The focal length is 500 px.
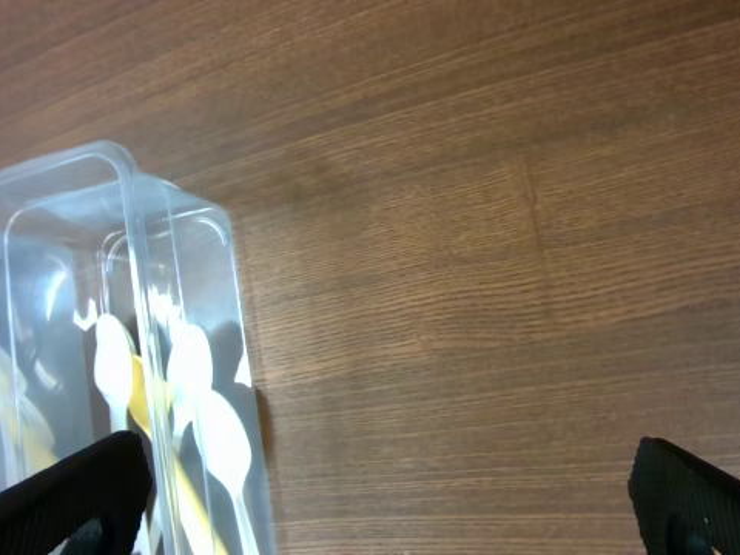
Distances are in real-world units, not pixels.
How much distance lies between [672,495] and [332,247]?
0.25 metres

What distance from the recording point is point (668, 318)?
25.1cm

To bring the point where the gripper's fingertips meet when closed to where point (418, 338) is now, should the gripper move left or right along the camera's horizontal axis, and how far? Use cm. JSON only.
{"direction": "right", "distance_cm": 2.5}

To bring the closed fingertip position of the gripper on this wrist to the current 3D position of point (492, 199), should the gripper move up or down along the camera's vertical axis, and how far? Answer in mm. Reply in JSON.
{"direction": "up", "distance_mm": 79}

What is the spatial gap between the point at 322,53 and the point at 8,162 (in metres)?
0.27

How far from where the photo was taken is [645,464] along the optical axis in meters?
0.09

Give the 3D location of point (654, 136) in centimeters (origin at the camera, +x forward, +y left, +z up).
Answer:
(25.8, -15.1, 7.5)

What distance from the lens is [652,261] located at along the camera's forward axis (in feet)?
0.83

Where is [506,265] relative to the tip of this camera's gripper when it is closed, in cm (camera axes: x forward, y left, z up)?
(18.3, -7.3, 4.1)

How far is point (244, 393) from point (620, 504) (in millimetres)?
226

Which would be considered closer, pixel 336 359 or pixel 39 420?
pixel 336 359

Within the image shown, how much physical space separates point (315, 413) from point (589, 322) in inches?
6.64

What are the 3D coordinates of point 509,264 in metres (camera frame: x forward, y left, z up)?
(0.277, -0.078, 0.007)

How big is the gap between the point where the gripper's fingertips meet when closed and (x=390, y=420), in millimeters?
205

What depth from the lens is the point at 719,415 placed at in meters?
0.24

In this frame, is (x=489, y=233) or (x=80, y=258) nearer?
(x=489, y=233)

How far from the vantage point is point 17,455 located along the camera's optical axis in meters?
0.38

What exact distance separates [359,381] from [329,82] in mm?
188

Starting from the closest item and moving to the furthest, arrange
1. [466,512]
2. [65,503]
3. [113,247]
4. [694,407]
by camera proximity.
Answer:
1. [65,503]
2. [694,407]
3. [466,512]
4. [113,247]

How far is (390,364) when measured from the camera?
295 millimetres

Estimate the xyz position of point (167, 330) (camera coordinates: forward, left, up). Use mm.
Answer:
(347, 138, -36)

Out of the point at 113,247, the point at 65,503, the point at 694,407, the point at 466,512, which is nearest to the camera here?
the point at 65,503

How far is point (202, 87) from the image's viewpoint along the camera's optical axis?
34.8cm

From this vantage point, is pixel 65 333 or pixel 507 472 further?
pixel 65 333

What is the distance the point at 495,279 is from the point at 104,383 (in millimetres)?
279

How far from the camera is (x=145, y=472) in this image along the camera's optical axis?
0.320ft

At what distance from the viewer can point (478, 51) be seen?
0.950ft
